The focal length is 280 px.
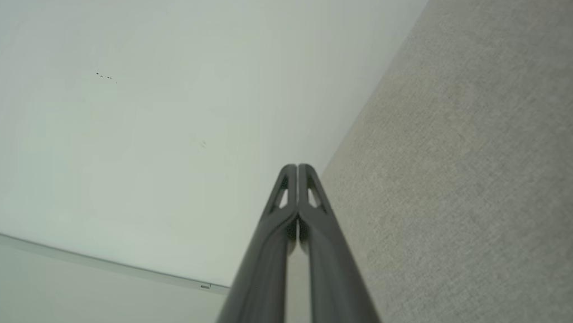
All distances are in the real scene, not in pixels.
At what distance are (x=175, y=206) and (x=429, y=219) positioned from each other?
773 mm

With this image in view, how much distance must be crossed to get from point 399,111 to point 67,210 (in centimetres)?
99.8

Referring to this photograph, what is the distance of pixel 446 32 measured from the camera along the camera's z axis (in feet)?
0.88

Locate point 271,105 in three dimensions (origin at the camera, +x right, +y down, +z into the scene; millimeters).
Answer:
(-35, -133, 644)

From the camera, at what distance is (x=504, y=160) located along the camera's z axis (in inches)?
6.46

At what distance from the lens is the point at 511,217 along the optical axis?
0.15m

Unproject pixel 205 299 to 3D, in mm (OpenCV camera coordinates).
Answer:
(-307, 522, 1044)

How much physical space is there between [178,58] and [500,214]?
621 mm

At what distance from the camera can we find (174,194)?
0.80m

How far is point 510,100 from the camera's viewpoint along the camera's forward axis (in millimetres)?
172

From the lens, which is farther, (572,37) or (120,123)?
(120,123)

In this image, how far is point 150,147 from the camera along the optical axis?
0.72 m

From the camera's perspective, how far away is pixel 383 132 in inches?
12.53

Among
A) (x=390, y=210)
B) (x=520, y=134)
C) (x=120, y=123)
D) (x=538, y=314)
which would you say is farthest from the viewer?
(x=120, y=123)

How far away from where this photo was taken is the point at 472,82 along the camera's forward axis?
0.685ft

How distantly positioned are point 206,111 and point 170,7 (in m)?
0.23

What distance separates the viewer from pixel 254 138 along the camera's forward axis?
0.69 m

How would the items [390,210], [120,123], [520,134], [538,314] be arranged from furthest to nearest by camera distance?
1. [120,123]
2. [390,210]
3. [520,134]
4. [538,314]

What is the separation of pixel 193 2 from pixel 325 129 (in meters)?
0.39

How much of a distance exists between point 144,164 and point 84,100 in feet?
0.67

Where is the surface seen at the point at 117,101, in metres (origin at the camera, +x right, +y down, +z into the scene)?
(-0.403, -0.142, 0.652)

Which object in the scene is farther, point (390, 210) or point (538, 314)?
point (390, 210)
